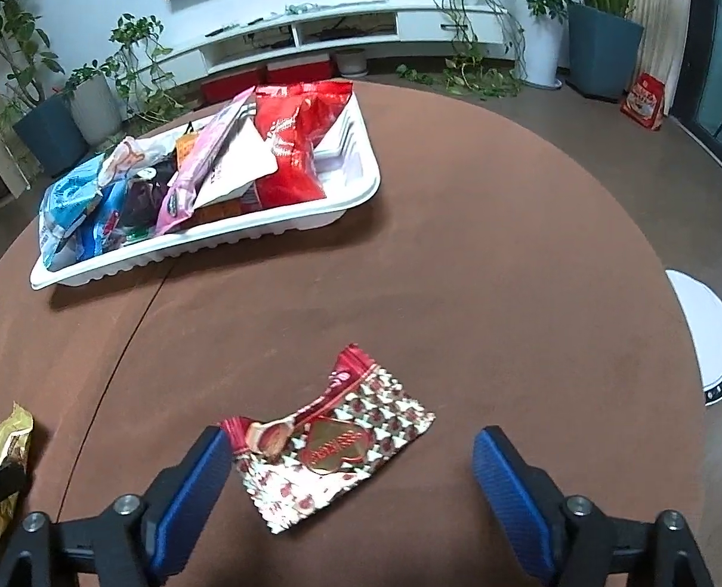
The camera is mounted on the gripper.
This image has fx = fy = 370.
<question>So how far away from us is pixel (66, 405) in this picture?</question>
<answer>~16.9 centimetres</answer>
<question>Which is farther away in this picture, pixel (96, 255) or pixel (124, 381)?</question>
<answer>pixel (96, 255)</answer>
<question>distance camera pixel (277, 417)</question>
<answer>~15.5 centimetres</answer>
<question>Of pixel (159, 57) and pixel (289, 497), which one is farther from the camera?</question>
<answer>pixel (159, 57)</answer>
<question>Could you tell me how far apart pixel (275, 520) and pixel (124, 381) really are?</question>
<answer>~12.7 centimetres</answer>
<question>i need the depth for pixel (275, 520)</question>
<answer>~11.5 centimetres</answer>
